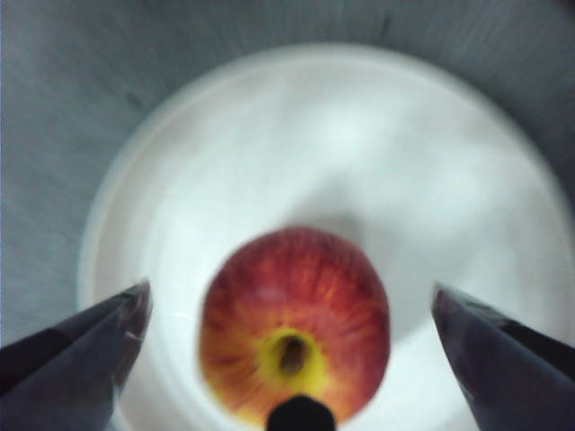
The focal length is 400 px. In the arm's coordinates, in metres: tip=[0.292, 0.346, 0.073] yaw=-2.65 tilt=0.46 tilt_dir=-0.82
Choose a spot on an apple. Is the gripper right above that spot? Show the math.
Apple: at (295, 336)
Where the gripper would land: (294, 292)
Gap right in the image ≈ 0.001 m
Gap up in the image ≈ -0.012 m
Image right, in the arm's axes = (cos(yaw), sin(yaw)) = (cos(-2.65), sin(-2.65)) = (-0.882, -0.472)
Image up, in the arm's axes = (-sin(yaw), cos(yaw)) = (0.472, -0.882)
Move = gap right × image right + gap up × image up = 0.001 × (-0.882, -0.472) + (-0.012) × (0.472, -0.882) = (-0.007, 0.010) m
Goal = tip + move = (0.292, 0.346) + (-0.007, 0.010) = (0.285, 0.356) m
Distance to move = √((-0.007)² + 0.010²) = 0.012 m
Lined up (within 0.02 m)? 0.012 < 0.02, so yes
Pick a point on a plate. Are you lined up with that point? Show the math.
Plate: at (359, 161)
Where the gripper would land: (294, 292)
Gap right in the image ≈ 0.022 m
Gap up in the image ≈ 0.053 m
Image right, in the arm's axes = (cos(yaw), sin(yaw)) = (cos(-2.65), sin(-2.65)) = (-0.882, -0.472)
Image up, in the arm's axes = (-sin(yaw), cos(yaw)) = (0.472, -0.882)
Move = gap right × image right + gap up × image up = 0.022 × (-0.882, -0.472) + 0.053 × (0.472, -0.882) = (0.006, -0.057) m
Goal = tip + move = (0.292, 0.346) + (0.006, -0.057) = (0.298, 0.289) m
Distance to move = √(0.006² + (-0.057)²) = 0.057 m
Lined up (within 0.02 m)? 0.057 ≥ 0.02, so no
